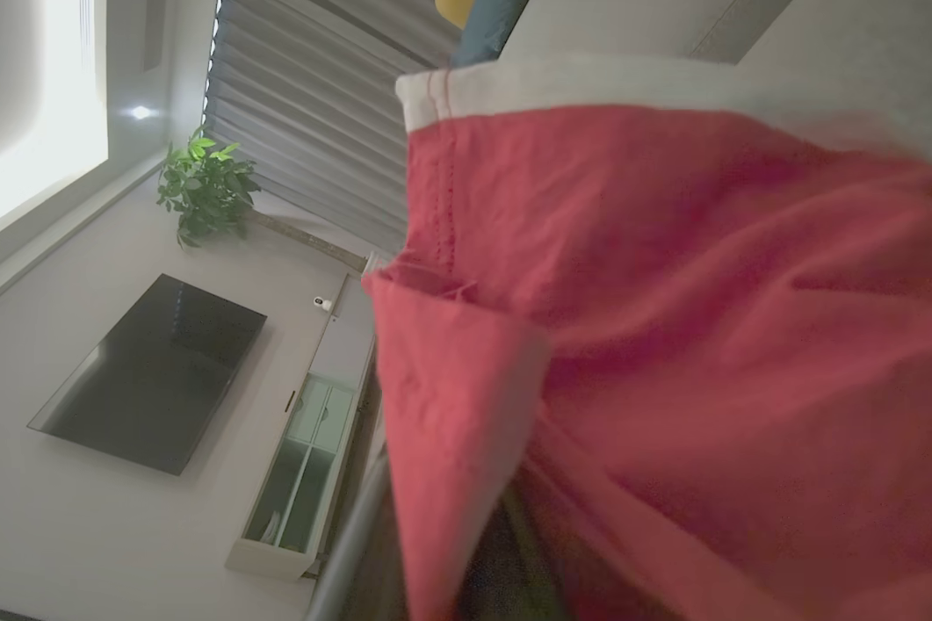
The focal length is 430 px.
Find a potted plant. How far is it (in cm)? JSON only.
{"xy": [205, 186], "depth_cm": 309.1}
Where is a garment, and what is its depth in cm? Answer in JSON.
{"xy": [686, 293], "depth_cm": 11.6}
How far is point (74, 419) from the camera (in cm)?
208.9
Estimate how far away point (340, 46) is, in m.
3.168
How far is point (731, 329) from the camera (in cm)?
11.4
